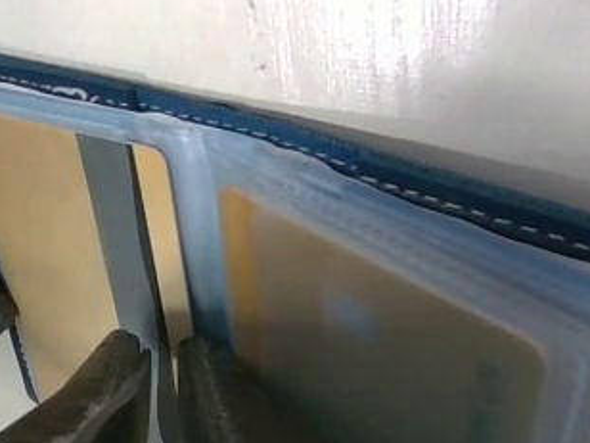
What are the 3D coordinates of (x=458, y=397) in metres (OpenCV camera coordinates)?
(0.022, 0.025, 0.108)

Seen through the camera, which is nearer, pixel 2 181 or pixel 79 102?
pixel 79 102

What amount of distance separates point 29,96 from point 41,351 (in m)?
0.071

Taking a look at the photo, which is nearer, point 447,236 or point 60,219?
point 447,236

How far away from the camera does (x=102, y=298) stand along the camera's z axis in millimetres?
150

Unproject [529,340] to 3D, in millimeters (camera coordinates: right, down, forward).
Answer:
(29, 15, 98)

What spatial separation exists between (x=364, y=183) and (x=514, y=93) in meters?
0.022

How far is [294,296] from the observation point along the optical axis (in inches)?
4.66

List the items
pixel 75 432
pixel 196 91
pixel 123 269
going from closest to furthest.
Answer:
pixel 75 432, pixel 196 91, pixel 123 269

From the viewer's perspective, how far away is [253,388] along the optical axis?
109 mm

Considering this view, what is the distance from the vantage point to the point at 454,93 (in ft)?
0.317

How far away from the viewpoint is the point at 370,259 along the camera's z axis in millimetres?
107

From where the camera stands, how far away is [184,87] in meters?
0.119

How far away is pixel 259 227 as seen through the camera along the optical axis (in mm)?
117

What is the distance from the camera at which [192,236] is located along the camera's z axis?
127mm

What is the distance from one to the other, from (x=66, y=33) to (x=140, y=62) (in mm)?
17

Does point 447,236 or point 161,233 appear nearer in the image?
point 447,236

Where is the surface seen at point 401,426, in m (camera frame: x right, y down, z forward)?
(0.016, 0.031, 0.117)

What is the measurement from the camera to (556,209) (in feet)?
0.310

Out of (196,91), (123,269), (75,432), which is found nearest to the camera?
(75,432)

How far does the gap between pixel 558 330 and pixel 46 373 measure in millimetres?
127

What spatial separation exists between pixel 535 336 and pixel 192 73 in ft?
0.202

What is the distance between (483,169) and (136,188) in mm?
59
